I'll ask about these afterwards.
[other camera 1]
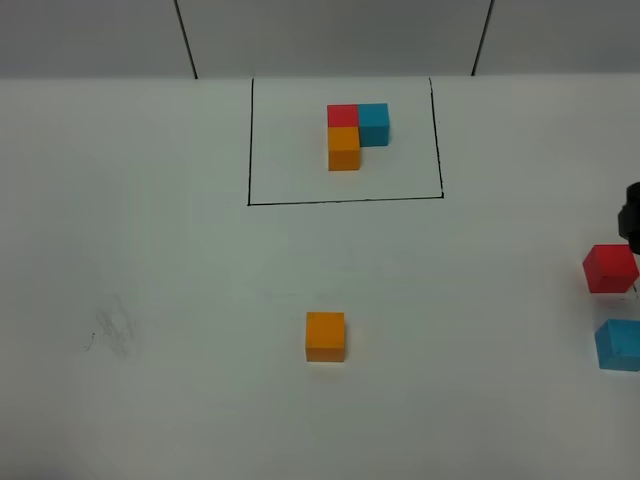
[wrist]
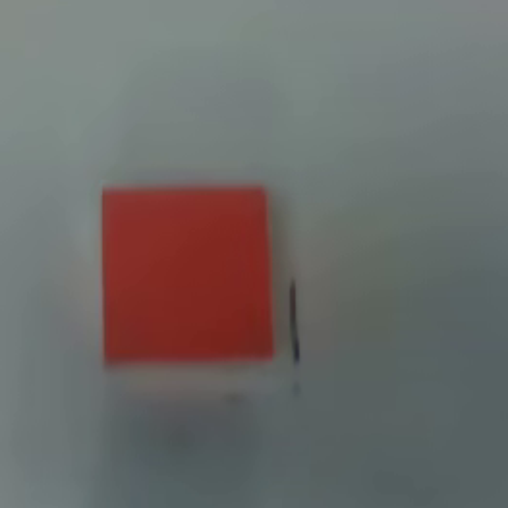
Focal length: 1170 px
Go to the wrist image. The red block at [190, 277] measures 3.9cm across.
